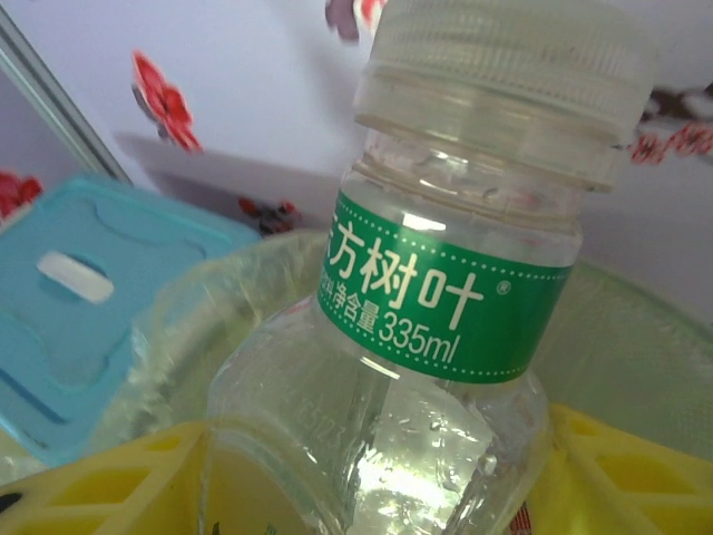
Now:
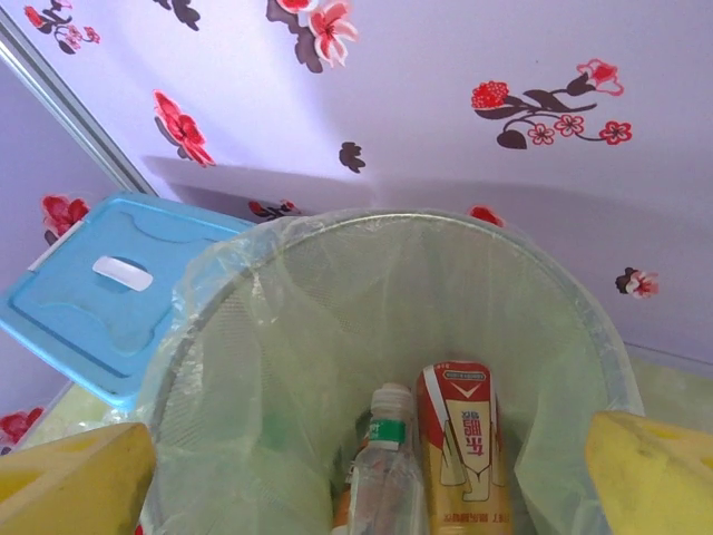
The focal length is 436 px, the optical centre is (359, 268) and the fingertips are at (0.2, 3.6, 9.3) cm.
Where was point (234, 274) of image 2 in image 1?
[226, 310]
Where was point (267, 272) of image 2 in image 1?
[274, 308]
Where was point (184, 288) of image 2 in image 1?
[150, 328]
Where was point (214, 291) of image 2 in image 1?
[194, 337]
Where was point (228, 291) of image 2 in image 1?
[216, 336]
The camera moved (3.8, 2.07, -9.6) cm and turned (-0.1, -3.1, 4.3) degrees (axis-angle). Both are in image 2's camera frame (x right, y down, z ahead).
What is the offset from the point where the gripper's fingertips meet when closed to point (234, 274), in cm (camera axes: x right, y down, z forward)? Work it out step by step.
Same point in image 1: (226, 310)
Lens distortion: small
Without the rotation = (226, 310) rotated by (0.1, 3.1, -4.3) degrees = (255, 317)
Parallax in y = 317 − 274 = 43 px
Pixels from centre = 317 − 268 = 49 px
Depth = (focal length × move down − pixels from centre × move ahead) / parallax = (436 × 2.07 − 49 × (-9.6)) / 43 = (902.52 − (-470.4)) / 43 = 1372.92 / 43 = 31.9 cm
Right of the camera = (x − centre x) × depth / focal length = (234 − 359) × 31.9 / 436 = -9.1 cm
Down from the camera = (y − centre y) × depth / focal length = (274 − 268) × 31.9 / 436 = 0.4 cm
Offset = (right, down, depth) − fingertips = (-9.1, 0.4, 31.9) − (0.2, 3.6, 9.3) = (-9.3, -3.2, 22.6) cm
If I closed now, would that point be between the fingertips? no
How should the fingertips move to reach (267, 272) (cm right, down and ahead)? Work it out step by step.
Same point in image 1: (274, 308)
Lens distortion: small
Without the rotation = (274, 308) rotated by (0.1, 3.1, -4.3) degrees = (301, 312)
Parallax in y = 312 − 272 = 40 px
Pixels from centre = 312 − 268 = 44 px
Depth = (focal length × move down − pixels from centre × move ahead) / parallax = (436 × 2.07 − 44 × (-9.6)) / 40 = (902.52 − (-422.4)) / 40 = 1324.92 / 40 = 33.1 cm
Right of the camera = (x − centre x) × depth / focal length = (267 − 359) × 33.1 / 436 = -7.0 cm
Down from the camera = (y − centre y) × depth / focal length = (272 − 268) × 33.1 / 436 = 0.3 cm
Offset = (right, down, depth) − fingertips = (-7.0, 0.3, 33.1) − (0.2, 3.6, 9.3) = (-7.2, -3.3, 23.8) cm
If I closed now, would that point be between the fingertips? no
